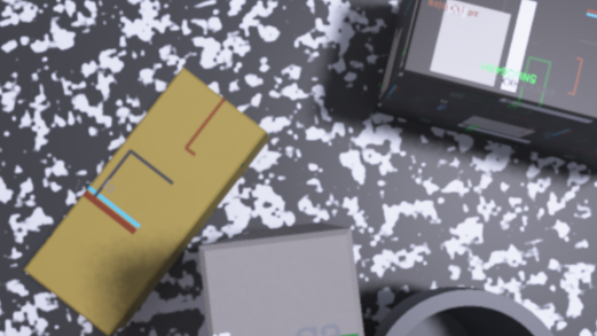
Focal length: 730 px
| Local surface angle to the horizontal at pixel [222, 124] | 0° |
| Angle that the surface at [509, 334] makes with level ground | 83° |
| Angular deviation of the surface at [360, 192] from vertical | 90° |
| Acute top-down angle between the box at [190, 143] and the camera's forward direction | 39° |
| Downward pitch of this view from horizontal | 86° |
